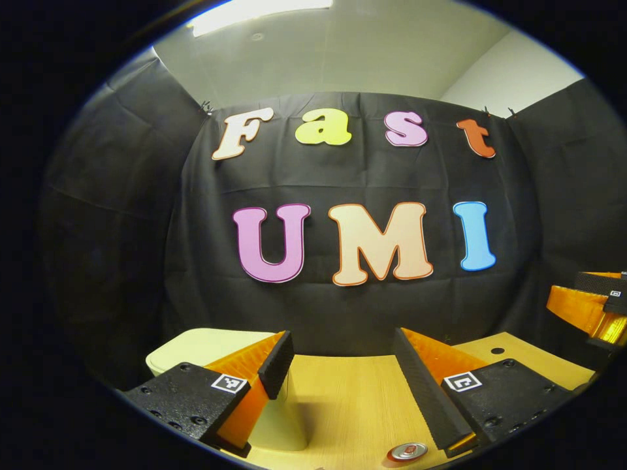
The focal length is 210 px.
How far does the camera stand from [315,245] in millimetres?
696

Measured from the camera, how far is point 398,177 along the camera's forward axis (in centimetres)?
67.8

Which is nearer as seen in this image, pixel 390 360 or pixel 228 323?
pixel 390 360

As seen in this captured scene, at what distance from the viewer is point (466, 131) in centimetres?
64.4

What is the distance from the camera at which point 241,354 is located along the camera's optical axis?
10.2 centimetres

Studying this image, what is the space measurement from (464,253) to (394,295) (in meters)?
0.30

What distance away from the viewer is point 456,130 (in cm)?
65.4

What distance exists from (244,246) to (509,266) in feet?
3.38

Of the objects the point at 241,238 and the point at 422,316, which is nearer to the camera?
the point at 422,316

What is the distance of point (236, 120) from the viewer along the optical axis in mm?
832

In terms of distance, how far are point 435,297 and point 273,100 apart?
1.21 meters

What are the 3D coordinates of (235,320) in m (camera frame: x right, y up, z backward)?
(-0.326, -0.381, -0.738)

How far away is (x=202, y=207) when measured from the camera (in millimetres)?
803

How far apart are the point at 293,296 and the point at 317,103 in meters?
0.93

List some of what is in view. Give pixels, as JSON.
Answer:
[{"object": "pop can", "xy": [407, 450]}, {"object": "wooden table", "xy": [346, 398]}, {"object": "pale cream bin", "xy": [202, 341]}]

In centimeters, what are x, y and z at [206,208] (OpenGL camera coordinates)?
(-45.6, 12.6, -79.8)

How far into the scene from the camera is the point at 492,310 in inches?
20.91
